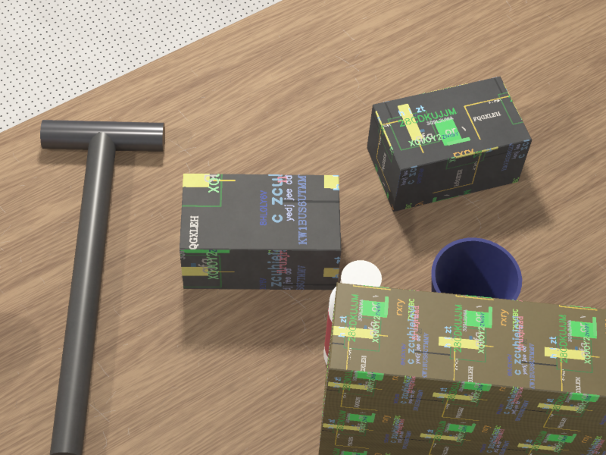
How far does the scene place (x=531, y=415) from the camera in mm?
817

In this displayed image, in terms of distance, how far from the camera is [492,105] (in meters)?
1.036

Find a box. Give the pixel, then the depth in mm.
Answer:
(447, 143), 1012 mm

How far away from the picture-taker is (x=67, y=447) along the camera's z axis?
0.895m

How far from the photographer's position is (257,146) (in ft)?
3.559

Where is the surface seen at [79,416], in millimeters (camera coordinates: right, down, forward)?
(-174, 148, 913)

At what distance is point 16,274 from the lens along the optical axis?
100.3 centimetres

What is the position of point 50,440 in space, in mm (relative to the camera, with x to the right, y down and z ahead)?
(-200, 169, 924)

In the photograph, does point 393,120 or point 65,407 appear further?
point 393,120

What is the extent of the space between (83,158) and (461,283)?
0.363 m

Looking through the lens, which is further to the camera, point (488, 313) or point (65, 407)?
point (65, 407)

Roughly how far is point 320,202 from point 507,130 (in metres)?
0.183

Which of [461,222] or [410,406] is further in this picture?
[461,222]

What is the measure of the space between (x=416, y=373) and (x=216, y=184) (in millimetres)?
279

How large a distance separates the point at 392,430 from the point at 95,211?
1.079 ft

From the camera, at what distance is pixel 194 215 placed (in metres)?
0.963

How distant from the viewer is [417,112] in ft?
3.377

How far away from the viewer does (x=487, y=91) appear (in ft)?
3.428
